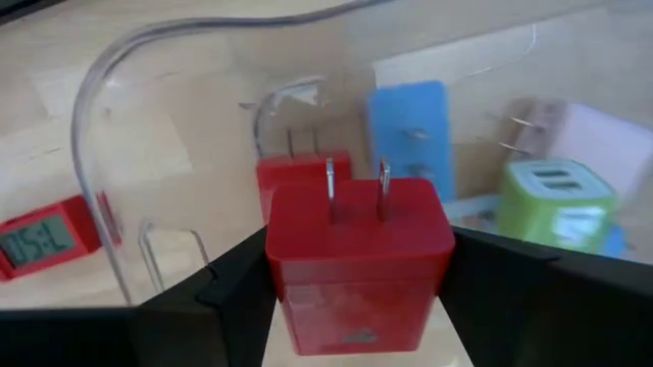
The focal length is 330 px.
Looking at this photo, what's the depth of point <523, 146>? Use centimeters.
17.2 cm
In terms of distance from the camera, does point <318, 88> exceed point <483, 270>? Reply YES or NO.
YES
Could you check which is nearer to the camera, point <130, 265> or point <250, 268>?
Point <250, 268>
